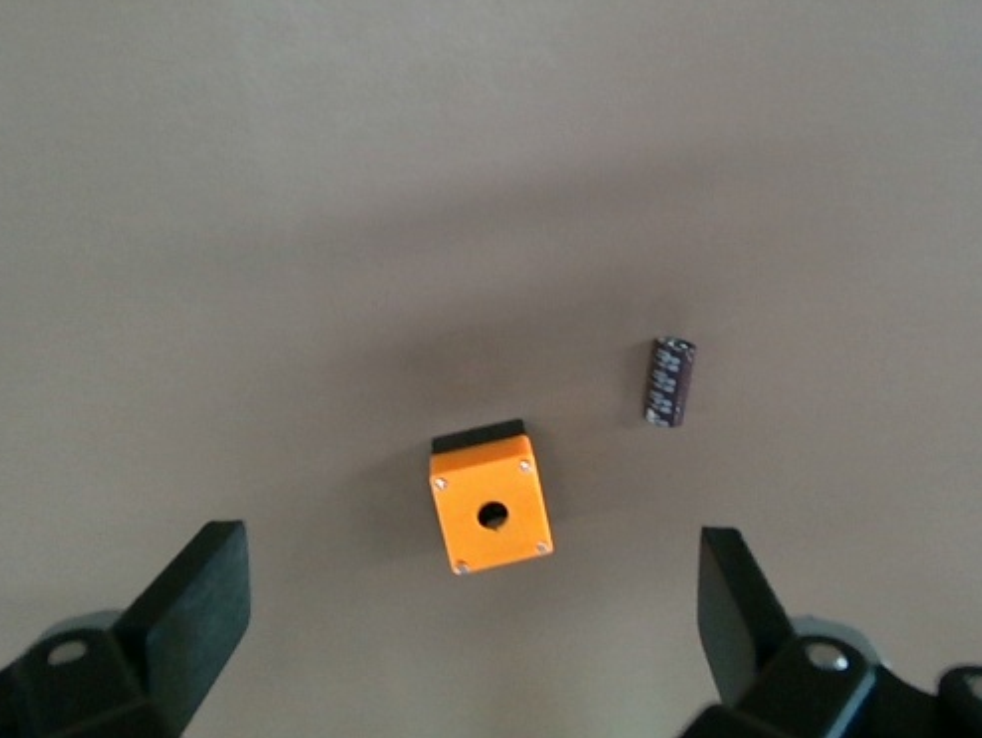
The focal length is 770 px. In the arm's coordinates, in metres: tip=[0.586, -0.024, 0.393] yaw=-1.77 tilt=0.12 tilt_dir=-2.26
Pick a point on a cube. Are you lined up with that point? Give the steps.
Cube: at (488, 506)
Going straight down, the gripper lands at: (451, 254)
Gap right in the image ≈ 0.021 m
Gap up in the image ≈ -0.177 m
Image right, in the arm's axes = (cos(yaw), sin(yaw)) = (cos(-1.77), sin(-1.77)) = (-0.198, -0.980)
Image up, in the arm's axes = (-sin(yaw), cos(yaw)) = (0.980, -0.198)
Move = gap right × image right + gap up × image up = 0.021 × (-0.198, -0.980) + (-0.177) × (0.980, -0.198) = (-0.178, 0.014) m
Target = tip + move = (0.586, -0.024) + (-0.178, 0.014) = (0.408, -0.010) m
Distance to move = √((-0.178)² + 0.014²) = 0.179 m
Lined up (within 0.02 m)? 0.179 ≥ 0.02, so no
